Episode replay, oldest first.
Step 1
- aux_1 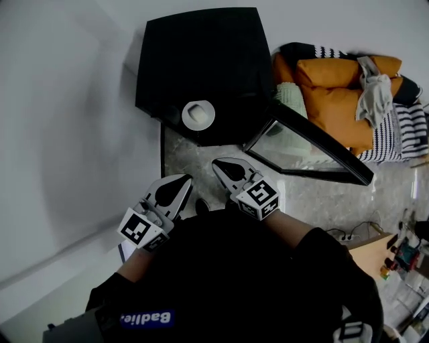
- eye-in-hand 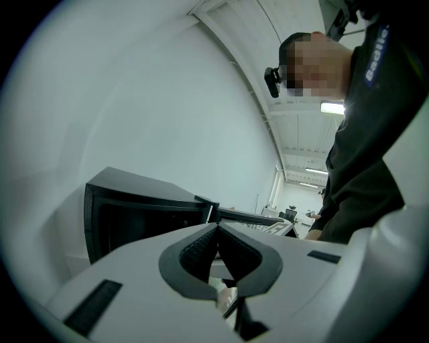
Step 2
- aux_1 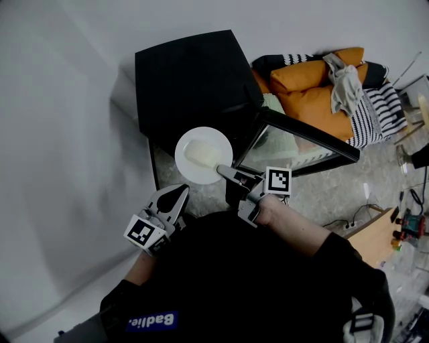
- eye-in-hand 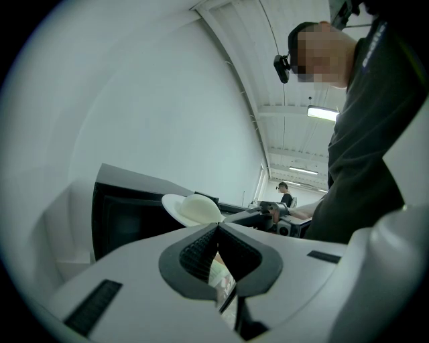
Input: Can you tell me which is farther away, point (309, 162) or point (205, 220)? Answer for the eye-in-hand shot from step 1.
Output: Point (309, 162).
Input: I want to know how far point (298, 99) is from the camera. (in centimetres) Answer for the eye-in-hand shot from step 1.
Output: I'd say 134.0 cm.
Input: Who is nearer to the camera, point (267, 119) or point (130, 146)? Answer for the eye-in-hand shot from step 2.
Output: That would be point (130, 146).
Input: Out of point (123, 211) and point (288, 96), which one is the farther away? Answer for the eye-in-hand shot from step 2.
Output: Point (288, 96) lies farther out.
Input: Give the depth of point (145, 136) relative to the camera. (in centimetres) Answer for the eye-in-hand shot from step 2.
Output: I'd say 58.5 cm.
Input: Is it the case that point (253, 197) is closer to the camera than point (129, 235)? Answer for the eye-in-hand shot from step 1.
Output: nope
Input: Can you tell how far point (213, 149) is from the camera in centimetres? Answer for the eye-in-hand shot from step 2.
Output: That's 120.6 cm.
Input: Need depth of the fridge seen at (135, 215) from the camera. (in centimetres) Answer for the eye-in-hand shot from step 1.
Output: Looks like 41.5 cm.
